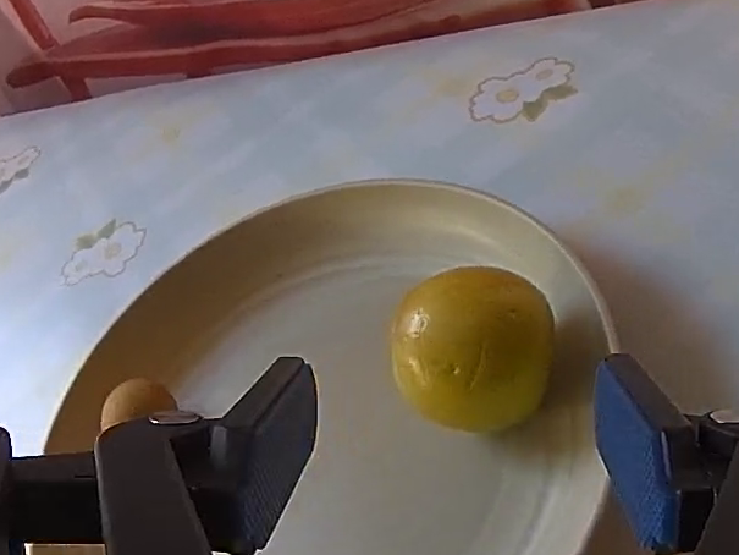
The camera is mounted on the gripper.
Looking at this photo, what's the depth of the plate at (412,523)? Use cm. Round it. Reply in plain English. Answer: From the look of it, the plate at (412,523) is 25 cm from the camera.
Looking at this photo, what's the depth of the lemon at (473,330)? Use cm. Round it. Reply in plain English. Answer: From the look of it, the lemon at (473,330) is 24 cm from the camera.
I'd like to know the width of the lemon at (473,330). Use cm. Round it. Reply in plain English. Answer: The width of the lemon at (473,330) is 4 cm.
